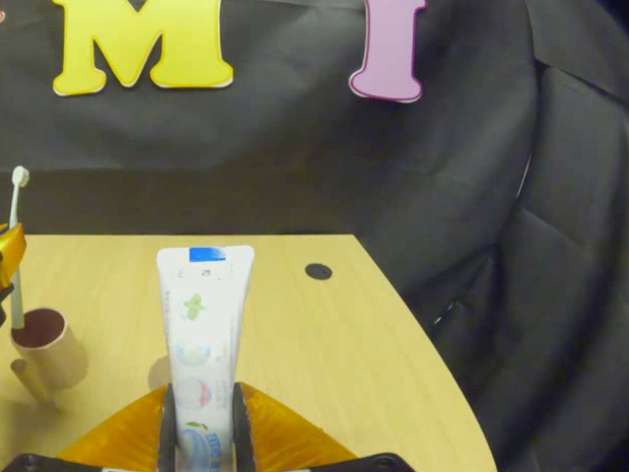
Q: The desktop at (371, 375) vs the spot at (352, 296), which is nearer the lens?
A: The desktop at (371, 375).
Q: Find the real distance, not the image one, between the spot at (222, 113) and the desktop at (371, 375). No need to be exact.
A: 21in.
Q: Is the spot at (340, 262) located more distant from the camera compared to the spot at (248, 20)?
A: Yes.
Q: The spot at (43, 94) is less than 40in from camera, true?
A: Yes.
